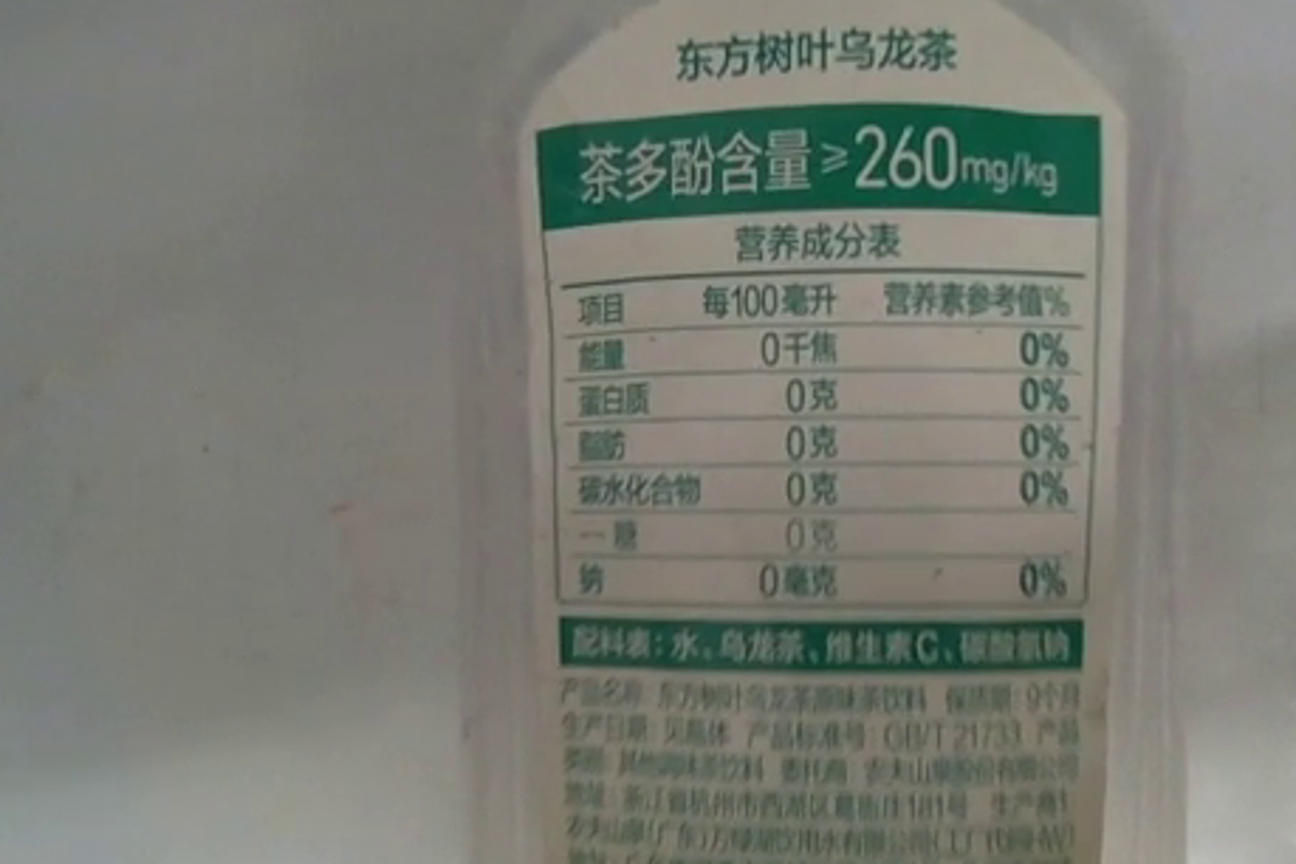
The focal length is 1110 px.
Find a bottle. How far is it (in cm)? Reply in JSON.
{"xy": [820, 357], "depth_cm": 7.6}
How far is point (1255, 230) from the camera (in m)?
0.14
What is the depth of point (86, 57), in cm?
13.6
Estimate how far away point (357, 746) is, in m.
0.14
